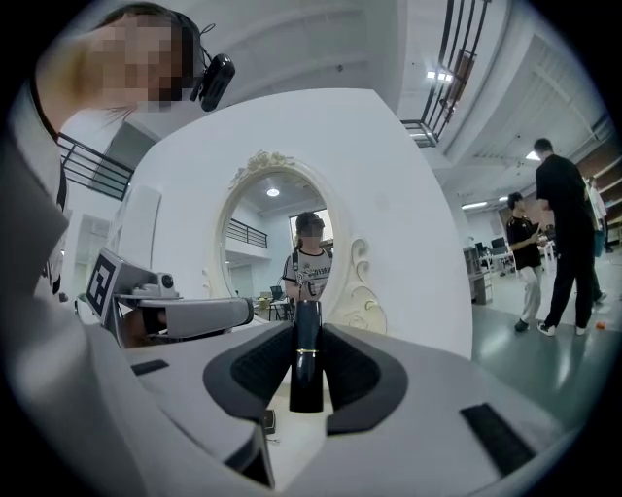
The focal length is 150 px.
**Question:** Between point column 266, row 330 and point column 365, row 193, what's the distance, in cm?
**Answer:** approximately 43.8 cm

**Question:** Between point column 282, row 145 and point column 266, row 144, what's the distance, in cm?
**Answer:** approximately 8.9 cm

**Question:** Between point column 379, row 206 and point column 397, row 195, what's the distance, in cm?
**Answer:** approximately 7.2 cm

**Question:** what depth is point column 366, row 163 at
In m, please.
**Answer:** approximately 0.433 m

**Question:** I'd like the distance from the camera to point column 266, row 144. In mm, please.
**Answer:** approximately 556 mm

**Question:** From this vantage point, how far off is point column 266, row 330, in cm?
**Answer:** approximately 8.9 cm

